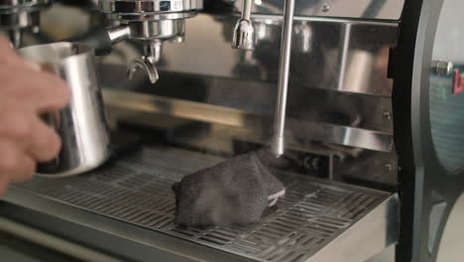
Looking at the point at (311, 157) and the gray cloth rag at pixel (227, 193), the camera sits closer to the gray cloth rag at pixel (227, 193).
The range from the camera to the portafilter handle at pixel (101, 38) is 36.0 inches.
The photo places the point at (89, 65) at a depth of 33.2 inches.
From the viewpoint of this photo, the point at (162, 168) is 42.5 inches away.
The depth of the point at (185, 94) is 45.9 inches.
